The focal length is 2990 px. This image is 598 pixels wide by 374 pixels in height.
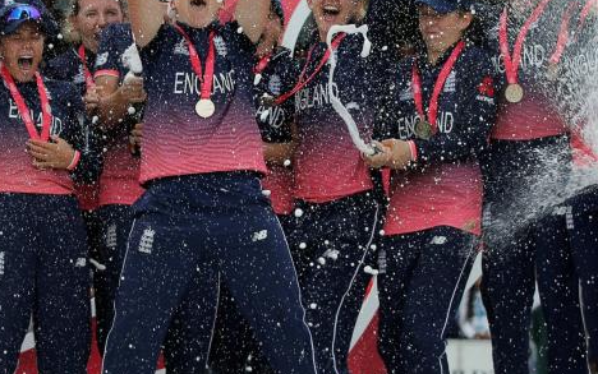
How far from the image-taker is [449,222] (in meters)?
11.3

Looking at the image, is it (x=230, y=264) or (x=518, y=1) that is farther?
(x=518, y=1)

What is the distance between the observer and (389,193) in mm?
11727

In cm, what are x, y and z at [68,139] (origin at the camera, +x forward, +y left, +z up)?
(1166, 90, 18)

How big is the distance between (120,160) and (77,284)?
37.3 inches

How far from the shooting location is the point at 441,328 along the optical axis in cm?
1112

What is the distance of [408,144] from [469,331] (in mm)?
10103

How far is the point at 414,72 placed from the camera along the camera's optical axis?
11.8 metres

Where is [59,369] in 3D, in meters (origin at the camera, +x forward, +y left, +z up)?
(11.38, 0.91, -0.70)

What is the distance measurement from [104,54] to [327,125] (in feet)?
3.25

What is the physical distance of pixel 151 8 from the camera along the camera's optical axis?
1058 centimetres

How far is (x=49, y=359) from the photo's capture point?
37.3 feet

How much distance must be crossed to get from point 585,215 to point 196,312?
155 centimetres

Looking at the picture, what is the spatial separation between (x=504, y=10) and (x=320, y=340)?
5.58ft

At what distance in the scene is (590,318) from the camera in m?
11.7

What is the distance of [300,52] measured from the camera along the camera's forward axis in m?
12.2

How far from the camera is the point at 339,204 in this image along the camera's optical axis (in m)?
11.6

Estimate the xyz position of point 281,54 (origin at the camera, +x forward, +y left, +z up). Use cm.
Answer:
(1207, 7, 54)

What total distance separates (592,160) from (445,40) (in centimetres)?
73
